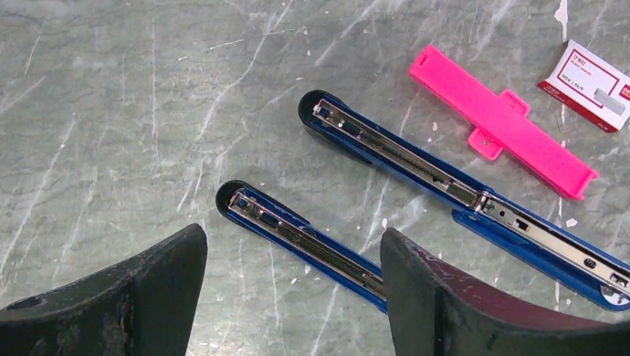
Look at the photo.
Prompt: What's the distance from my viewpoint to point 312,129? Reply in plain English.
Response: I'd say 0.297 metres.

Prompt: Given point 120,90 and point 143,289, return the one farther from the camera. Reply in plain English.
Response: Point 120,90.

Prompt: Point 348,201 is how far from the camera? Reply in plain English.
Response: It's about 0.296 metres away.

Prompt: Depth to point 491,129, please. Reply in plain English.
Response: 0.285 metres, roughly.

Prompt: What's the depth to point 517,192? Reply in plain English.
Response: Its depth is about 0.302 metres.

Prompt: From the camera, how far is point 184,114? Reply in plain English.
Response: Somewhere near 0.294 metres.

